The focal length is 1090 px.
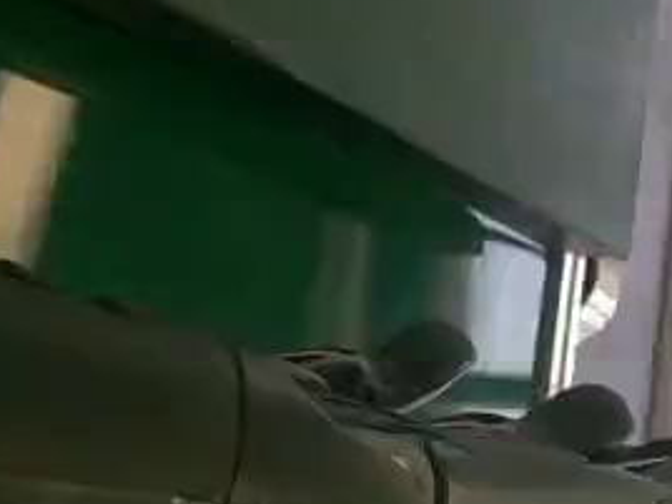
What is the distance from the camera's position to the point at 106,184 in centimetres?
41.0

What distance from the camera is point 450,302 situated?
0.587 metres

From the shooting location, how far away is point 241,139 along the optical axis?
45.5cm

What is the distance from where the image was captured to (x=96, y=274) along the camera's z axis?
41.3cm

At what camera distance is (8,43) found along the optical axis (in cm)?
37.3

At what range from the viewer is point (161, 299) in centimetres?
43.7

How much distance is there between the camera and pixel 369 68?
0.449m
